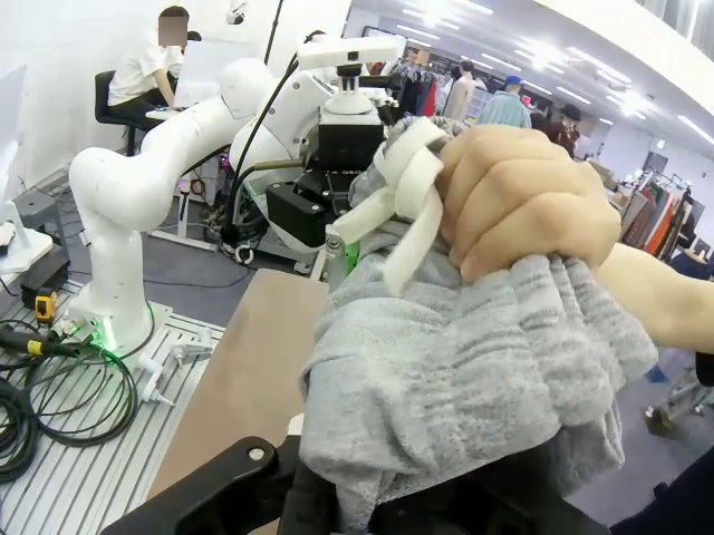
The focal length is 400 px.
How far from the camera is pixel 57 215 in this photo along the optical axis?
5.750 ft

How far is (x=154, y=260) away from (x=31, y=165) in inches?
50.45

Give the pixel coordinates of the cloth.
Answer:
(469, 380)

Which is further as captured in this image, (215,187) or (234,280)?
(215,187)

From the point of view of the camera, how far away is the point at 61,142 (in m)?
2.349

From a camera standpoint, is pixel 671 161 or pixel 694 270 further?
pixel 671 161

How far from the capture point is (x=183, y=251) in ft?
7.998

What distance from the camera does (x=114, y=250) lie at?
0.637m

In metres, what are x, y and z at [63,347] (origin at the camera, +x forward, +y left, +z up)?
(0.614, 0.555, -0.132)

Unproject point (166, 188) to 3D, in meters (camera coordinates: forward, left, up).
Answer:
(0.605, 0.313, 0.145)

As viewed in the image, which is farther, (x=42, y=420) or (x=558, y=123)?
(x=558, y=123)

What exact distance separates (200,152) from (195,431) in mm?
457

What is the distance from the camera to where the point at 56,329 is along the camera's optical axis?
0.671m

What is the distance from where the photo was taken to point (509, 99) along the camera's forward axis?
343.1 centimetres

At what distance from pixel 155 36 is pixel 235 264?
5.293ft

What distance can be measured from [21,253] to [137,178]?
53.3cm

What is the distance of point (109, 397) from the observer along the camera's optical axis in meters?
0.635

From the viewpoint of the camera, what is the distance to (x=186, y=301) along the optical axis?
2052mm
